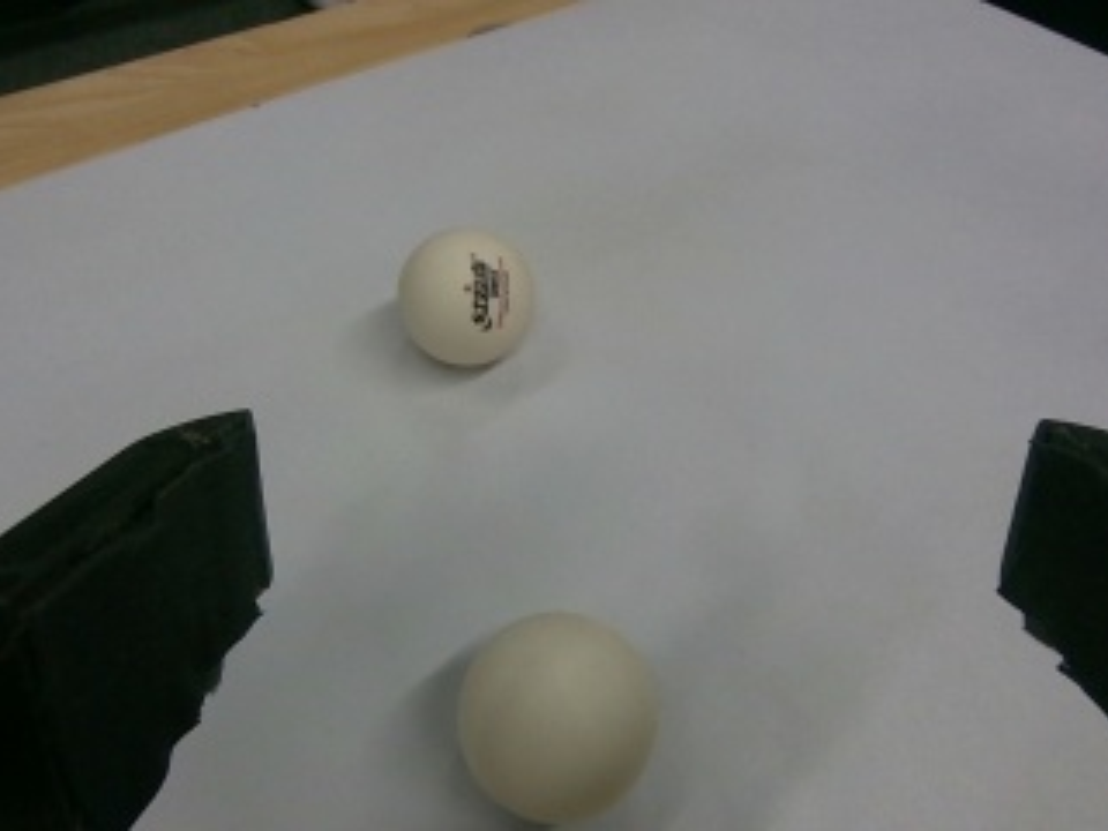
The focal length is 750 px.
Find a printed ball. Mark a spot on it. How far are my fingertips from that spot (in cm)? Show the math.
Where the fingertips would meet: pixel (628, 466), depth ≈ 11.4 cm
Printed ball: pixel (465, 299), depth ≈ 20.6 cm
Ahead = object depth − fingertip depth = 20.6 − 11.4 = 9.2 cm
Right of the fingertips ≈ -3.7 cm
Down from the fingertips ≈ -3.9 cm
Total distance = √(ahead² + right² + down²) = √(9.2² + (-3.7)² + (-3.9)²) = 10.7 cm
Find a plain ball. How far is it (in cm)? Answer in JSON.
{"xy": [555, 715], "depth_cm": 13.7}
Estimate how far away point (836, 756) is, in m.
0.173
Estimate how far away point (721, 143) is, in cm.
32.6
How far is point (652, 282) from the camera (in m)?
0.266
